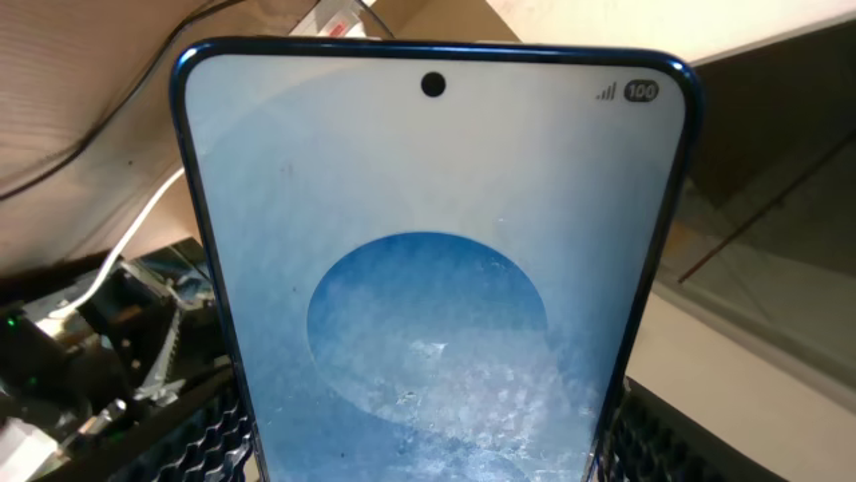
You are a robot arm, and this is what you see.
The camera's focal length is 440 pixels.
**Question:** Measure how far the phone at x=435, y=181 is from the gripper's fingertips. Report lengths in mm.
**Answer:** 51

